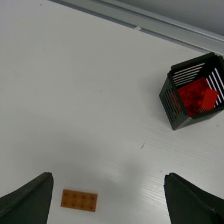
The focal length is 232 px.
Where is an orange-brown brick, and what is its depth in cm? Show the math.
Location: (78, 200)
Opposite edges: (62, 197), (96, 202)
Apparent size = sqrt((96 - 62)**2 + (202 - 197)**2) = 34 px
Actual size ~ 6.5 cm
Depth = focal length * actual size / apparent size = 232 * 6.5 / 34 = 44.4 cm
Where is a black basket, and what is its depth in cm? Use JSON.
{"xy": [169, 105], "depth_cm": 39.3}
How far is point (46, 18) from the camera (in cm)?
47.8
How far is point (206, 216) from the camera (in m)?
0.085
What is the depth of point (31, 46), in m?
0.471
